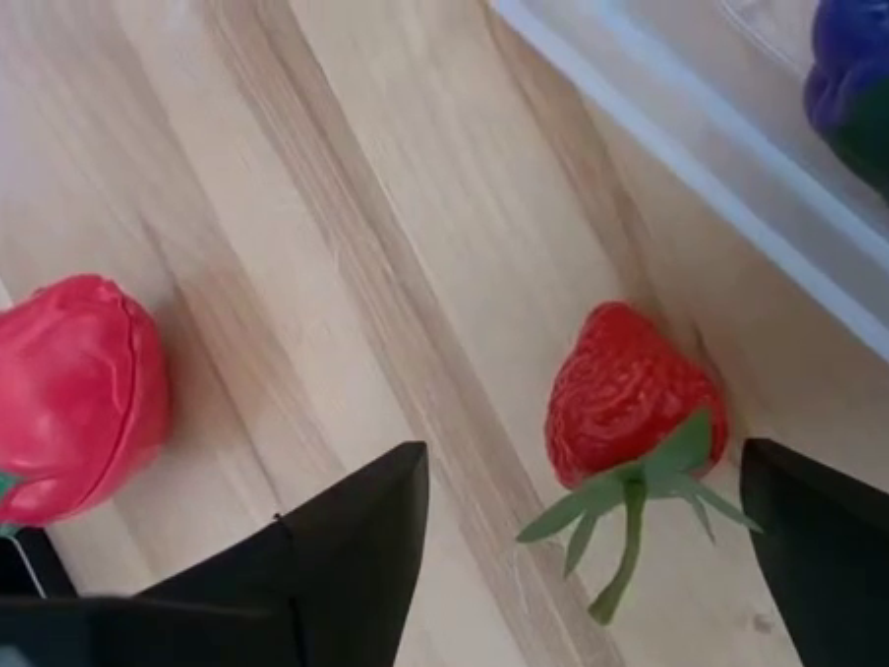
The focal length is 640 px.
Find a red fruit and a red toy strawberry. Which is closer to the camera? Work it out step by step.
Red fruit: pixel (54, 392), depth: about 14.3 cm
Red toy strawberry: pixel (634, 416), depth: about 10.0 cm
Depths: 10.0 < 14.3
Closer: red toy strawberry
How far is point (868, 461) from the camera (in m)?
0.11
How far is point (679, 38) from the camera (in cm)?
10.9
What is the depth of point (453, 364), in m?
0.14
